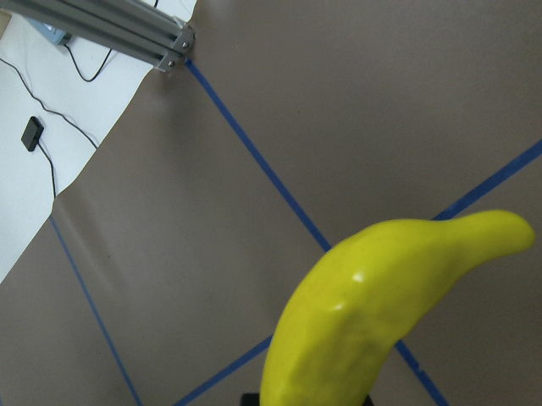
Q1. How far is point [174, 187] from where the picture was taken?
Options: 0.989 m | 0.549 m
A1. 0.549 m

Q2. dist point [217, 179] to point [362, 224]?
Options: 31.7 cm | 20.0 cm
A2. 20.0 cm

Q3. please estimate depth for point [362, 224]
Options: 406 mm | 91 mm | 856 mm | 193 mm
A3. 406 mm

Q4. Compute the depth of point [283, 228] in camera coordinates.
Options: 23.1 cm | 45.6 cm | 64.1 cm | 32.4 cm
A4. 45.6 cm

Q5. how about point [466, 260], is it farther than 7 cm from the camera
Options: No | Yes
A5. Yes

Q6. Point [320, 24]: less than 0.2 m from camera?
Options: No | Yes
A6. No

